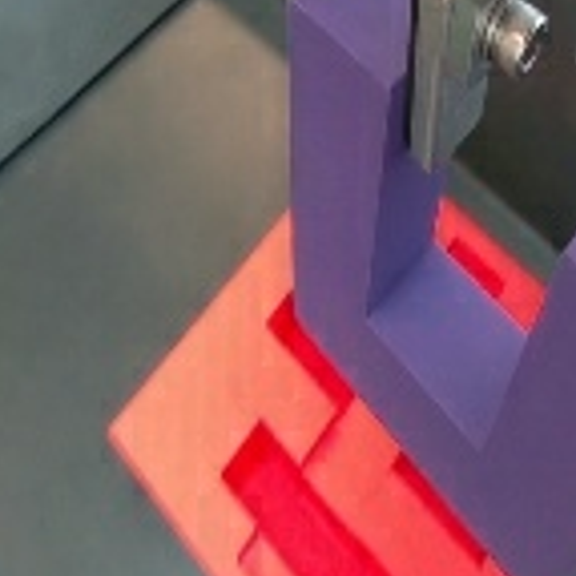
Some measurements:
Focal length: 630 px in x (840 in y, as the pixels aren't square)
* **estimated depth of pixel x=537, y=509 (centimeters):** 15
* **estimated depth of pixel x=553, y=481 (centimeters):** 14
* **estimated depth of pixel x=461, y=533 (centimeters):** 35
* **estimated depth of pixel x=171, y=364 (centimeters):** 40
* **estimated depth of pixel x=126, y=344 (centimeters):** 46
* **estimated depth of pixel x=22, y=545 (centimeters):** 42
